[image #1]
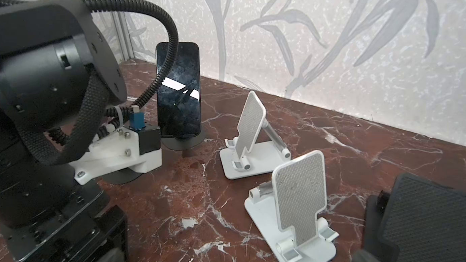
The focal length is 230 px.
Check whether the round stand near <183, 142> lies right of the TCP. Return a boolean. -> false
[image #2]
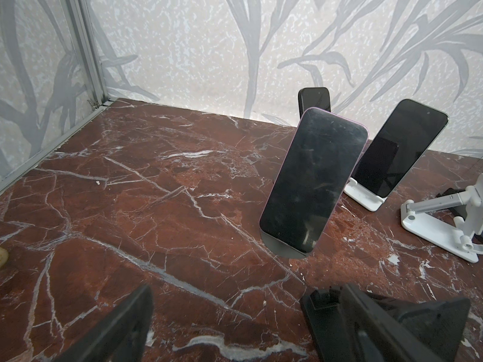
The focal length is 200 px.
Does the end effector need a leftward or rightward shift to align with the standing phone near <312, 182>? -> For the standing phone near <312, 182>, it's right.
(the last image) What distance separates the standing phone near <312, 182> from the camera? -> Around 8.9 in.
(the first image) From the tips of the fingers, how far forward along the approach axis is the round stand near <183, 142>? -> 11.9 in along the approach axis.
